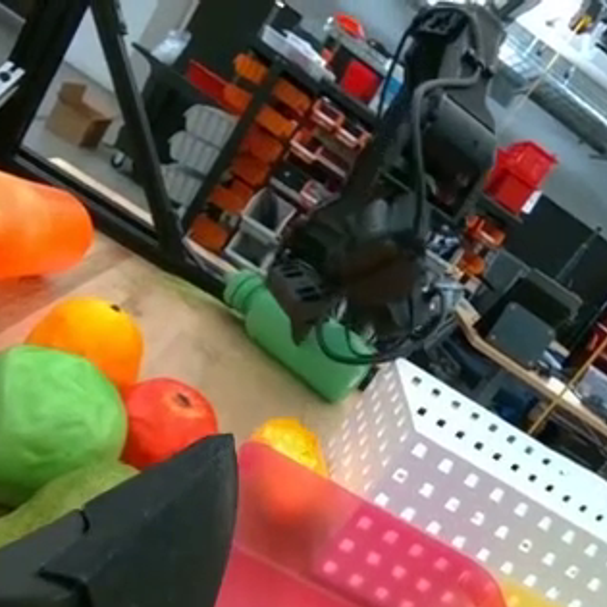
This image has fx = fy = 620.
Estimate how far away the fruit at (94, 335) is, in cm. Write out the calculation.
Actual size ≈ 6.0 cm
Endpoints: (49, 313), (141, 358)
Size in pixels = √((141 - 49)² + (358 - 313)²) = 102 px
Distance = focal length · actual size / size in pixels = 620 · 6.0 / 102 = 36.5 cm
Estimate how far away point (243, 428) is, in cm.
52.3
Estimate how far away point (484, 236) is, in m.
2.35
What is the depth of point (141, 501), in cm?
7.7
